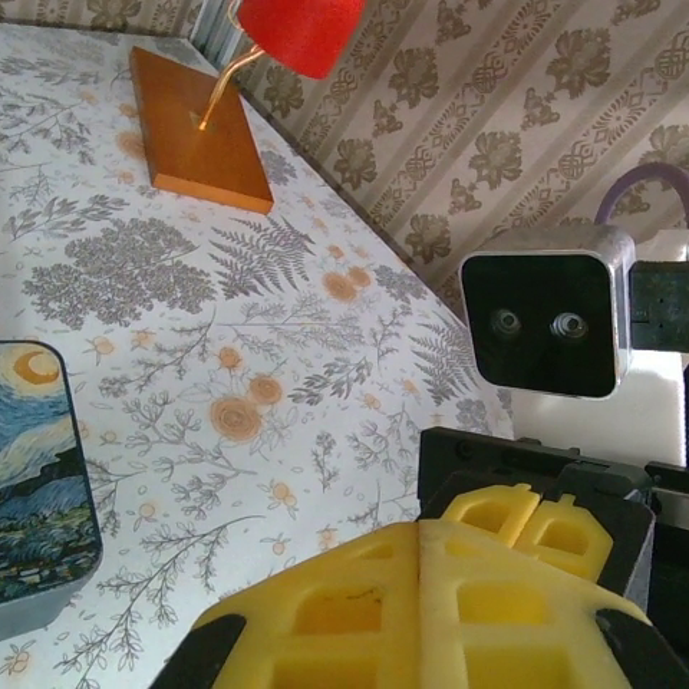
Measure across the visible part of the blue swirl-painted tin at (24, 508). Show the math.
Real size ≈ 14.0 cm
Endpoints: (24, 340), (24, 632)
Size in the image = 632 - 340 = 292 px
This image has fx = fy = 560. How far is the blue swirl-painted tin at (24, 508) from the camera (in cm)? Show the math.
Distance from the camera = focal length · real size / size in the image = 560 · 14.0 / 292 = 26.8 cm
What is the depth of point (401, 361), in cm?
58.3
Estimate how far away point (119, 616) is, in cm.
30.3
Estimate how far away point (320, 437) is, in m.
0.461
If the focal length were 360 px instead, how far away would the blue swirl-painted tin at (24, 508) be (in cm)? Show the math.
Distance from the camera = focal length · real size / size in the image = 360 · 14.0 / 292 = 17.3 cm
